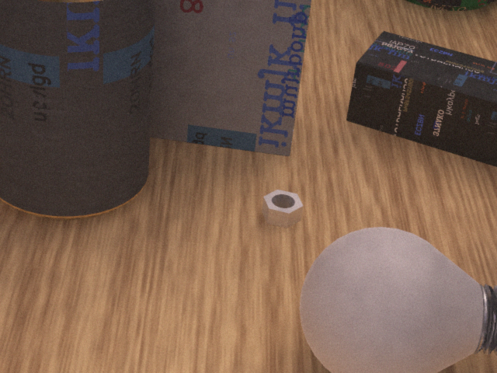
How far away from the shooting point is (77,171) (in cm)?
41.3

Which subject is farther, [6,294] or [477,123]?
[477,123]

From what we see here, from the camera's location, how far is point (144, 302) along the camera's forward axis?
39.2 cm

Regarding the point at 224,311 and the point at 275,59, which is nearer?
the point at 224,311

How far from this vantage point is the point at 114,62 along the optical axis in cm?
39.1

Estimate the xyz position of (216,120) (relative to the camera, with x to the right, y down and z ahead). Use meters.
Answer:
(-0.016, -0.032, 0.482)

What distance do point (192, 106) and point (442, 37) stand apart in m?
0.212

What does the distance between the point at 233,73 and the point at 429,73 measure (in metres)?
0.104

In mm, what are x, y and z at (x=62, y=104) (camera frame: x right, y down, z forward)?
(-74, -33, 393)

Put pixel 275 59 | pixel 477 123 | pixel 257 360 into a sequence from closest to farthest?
pixel 257 360, pixel 275 59, pixel 477 123

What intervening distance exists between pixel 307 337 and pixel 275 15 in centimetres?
16.3

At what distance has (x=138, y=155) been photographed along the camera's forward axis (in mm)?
432

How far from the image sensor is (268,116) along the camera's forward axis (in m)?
0.477

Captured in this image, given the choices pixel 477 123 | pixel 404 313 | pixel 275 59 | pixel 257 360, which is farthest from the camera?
pixel 477 123

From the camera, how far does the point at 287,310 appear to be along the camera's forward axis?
396 millimetres

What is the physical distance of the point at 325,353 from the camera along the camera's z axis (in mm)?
343

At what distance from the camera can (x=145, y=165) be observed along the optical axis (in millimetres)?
444

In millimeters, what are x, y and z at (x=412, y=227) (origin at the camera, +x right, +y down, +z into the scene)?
(75, 19, 450)

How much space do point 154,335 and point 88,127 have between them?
90 mm

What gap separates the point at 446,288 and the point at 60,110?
16.7 centimetres

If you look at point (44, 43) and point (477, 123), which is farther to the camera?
point (477, 123)

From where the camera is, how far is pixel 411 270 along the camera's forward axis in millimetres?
334

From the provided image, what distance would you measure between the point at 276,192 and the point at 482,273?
0.322ft
